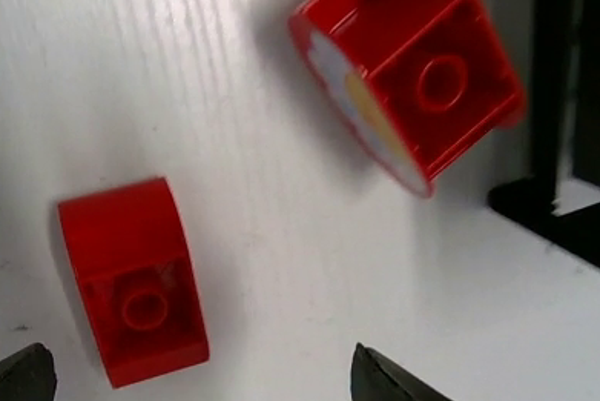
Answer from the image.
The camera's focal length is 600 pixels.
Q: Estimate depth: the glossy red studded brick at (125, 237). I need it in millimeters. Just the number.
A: 161
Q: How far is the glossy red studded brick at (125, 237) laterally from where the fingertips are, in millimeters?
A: 20 left
